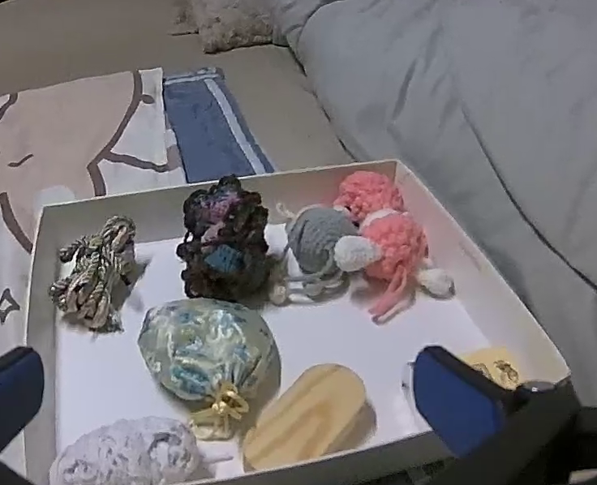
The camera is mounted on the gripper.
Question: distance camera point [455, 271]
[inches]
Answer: approximately 18.1 inches

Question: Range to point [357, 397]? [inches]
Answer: approximately 13.8 inches

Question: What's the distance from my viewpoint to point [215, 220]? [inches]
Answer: approximately 17.5 inches

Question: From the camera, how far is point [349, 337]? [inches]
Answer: approximately 16.7 inches

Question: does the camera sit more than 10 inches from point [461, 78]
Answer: yes

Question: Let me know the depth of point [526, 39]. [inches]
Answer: approximately 19.1 inches

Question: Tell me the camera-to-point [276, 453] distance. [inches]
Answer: approximately 12.6 inches

